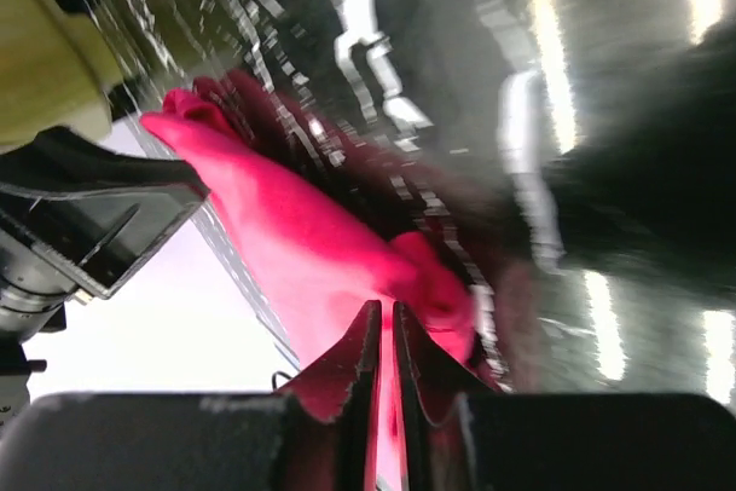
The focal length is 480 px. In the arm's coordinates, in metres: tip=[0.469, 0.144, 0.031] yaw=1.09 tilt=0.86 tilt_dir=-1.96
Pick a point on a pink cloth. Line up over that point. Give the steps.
Pink cloth: at (316, 259)
Going straight down, the gripper lands at: (440, 266)
Offset right in the picture ~ -0.035 m
Offset up in the picture ~ -0.007 m
Picture right, in the arm's axes = (cos(yaw), sin(yaw)) = (cos(1.09), sin(1.09)) = (0.462, 0.887)
Picture up, in the arm's axes = (-sin(yaw), cos(yaw)) = (-0.887, 0.462)
Move = offset right * picture right + offset up * picture up = -0.035 * (0.462, 0.887) + (-0.007) * (-0.887, 0.462) = (-0.010, -0.034) m
Goal = tip + move = (0.469, 0.144) + (-0.010, -0.034) = (0.459, 0.110) m
Distance to move = sqrt((-0.010)**2 + (-0.034)**2) = 0.035 m
Lined up to begin with (within 0.02 m)? 0.035 >= 0.02, so no
